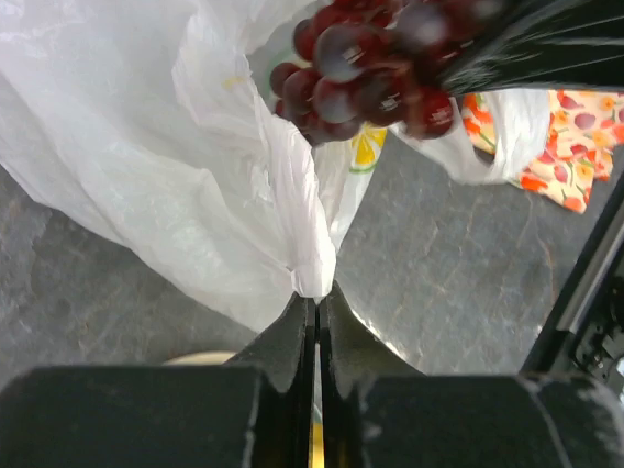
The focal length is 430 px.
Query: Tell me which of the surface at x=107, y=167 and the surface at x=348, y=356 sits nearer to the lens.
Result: surface at x=348, y=356
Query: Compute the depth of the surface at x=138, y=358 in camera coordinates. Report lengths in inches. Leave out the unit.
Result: 13.5
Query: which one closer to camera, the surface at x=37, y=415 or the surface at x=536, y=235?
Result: surface at x=37, y=415
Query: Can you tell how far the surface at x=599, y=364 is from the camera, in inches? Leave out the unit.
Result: 19.6
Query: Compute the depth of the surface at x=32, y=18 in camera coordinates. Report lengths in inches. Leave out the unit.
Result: 8.9
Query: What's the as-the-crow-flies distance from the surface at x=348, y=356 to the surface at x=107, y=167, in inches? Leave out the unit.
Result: 7.4
